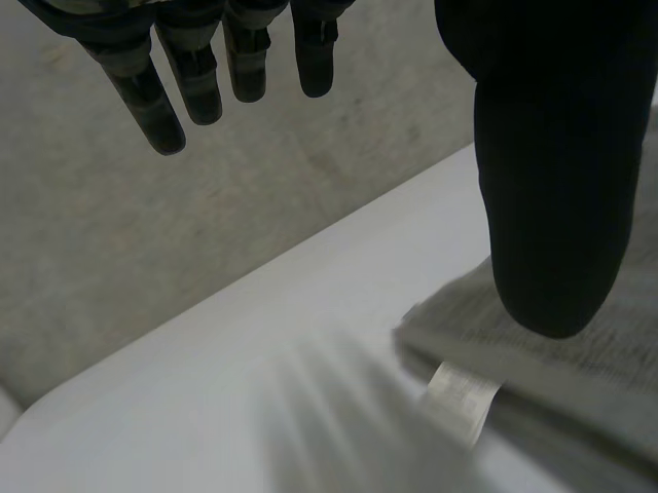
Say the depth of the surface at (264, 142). 66.3 cm
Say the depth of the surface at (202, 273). 66.6 cm
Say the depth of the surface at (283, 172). 68.1 cm
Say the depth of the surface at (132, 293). 63.6 cm
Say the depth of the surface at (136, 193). 61.5 cm
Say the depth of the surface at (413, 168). 75.5 cm
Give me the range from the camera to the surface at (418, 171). 75.8 cm
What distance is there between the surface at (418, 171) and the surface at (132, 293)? 54.1 cm
